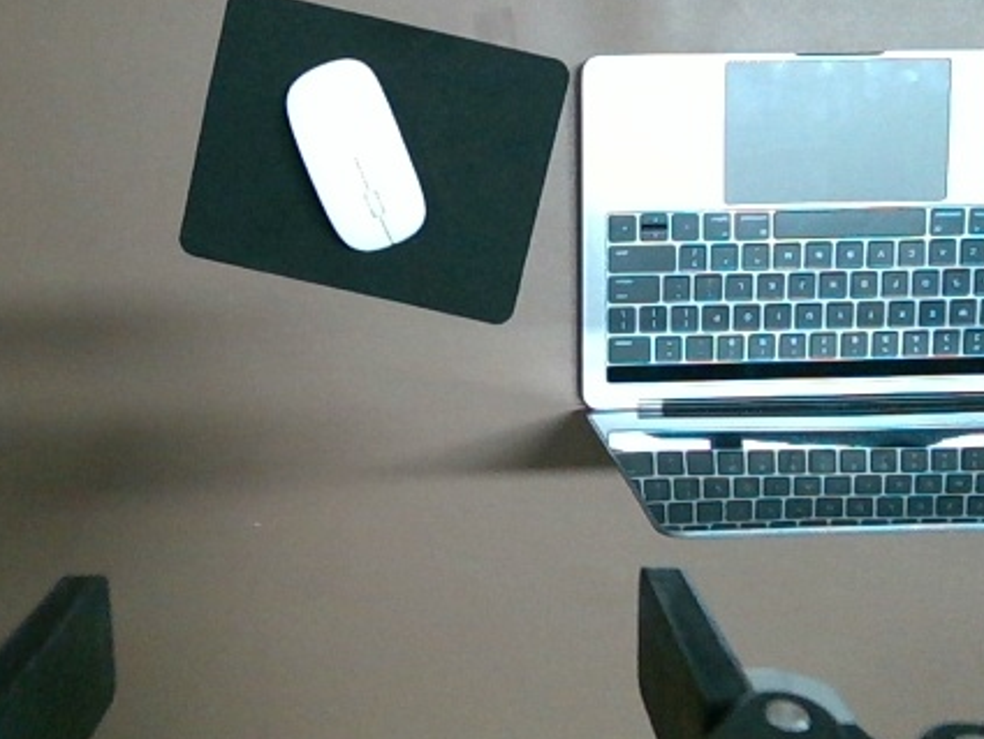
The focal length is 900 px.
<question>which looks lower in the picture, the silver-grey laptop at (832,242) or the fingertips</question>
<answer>the fingertips</answer>
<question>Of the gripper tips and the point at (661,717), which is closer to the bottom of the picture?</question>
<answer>the point at (661,717)</answer>
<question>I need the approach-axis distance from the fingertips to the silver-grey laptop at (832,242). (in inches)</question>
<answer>14.8 inches</answer>
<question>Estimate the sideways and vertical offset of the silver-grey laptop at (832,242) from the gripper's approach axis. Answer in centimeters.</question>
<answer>right by 24.7 centimeters, up by 3.6 centimeters</answer>
